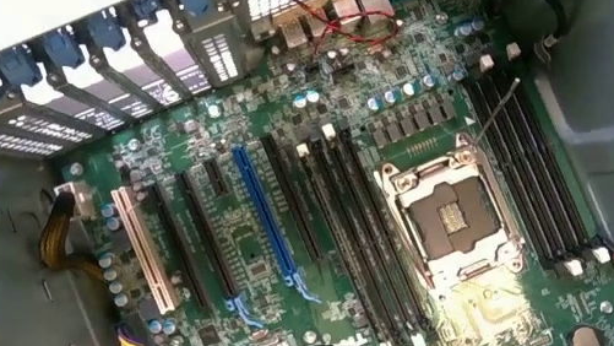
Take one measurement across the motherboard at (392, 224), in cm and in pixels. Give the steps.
Actual size: about 31.3 cm
Edges: (126, 338), (563, 151)
Size in pixels = sqrt((563 - 126)^2 + (338 - 151)^2) = 475 px
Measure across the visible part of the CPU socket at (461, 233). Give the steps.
Actual size: about 8.1 cm
Edges: (429, 162), (479, 273)
Size in pixels = sqrt((479 - 429)^2 + (273 - 162)^2) = 122 px
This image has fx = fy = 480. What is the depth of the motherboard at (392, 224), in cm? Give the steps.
Distance = focal length * actual size / size in pixels = 480 * 31.3 / 475 = 31.6 cm
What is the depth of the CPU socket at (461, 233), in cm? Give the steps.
Distance = focal length * actual size / size in pixels = 480 * 8.1 / 122 = 31.9 cm
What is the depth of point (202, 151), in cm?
32.6
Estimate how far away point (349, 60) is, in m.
0.331
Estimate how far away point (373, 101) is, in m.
0.322
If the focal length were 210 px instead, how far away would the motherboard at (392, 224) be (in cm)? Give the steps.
Distance = focal length * actual size / size in pixels = 210 * 31.3 / 475 = 13.8 cm
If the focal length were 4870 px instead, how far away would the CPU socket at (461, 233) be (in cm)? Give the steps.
Distance = focal length * actual size / size in pixels = 4870 * 8.1 / 122 = 323.3 cm
